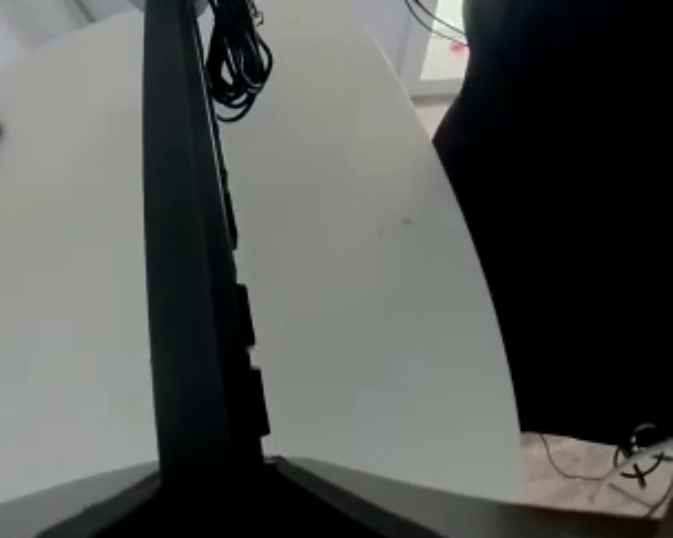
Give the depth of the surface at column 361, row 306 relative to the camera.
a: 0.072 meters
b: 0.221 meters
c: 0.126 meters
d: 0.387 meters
b
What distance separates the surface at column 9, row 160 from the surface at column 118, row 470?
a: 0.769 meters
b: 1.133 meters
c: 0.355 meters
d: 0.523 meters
c
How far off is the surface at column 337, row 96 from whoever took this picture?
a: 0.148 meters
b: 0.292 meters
b
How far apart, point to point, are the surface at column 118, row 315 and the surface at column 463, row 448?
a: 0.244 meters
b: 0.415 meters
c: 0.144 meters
a
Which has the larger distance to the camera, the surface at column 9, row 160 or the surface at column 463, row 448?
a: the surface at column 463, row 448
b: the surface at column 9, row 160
b
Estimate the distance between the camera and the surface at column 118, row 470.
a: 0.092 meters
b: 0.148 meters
b
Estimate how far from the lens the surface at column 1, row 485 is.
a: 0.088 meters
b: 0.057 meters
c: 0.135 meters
c
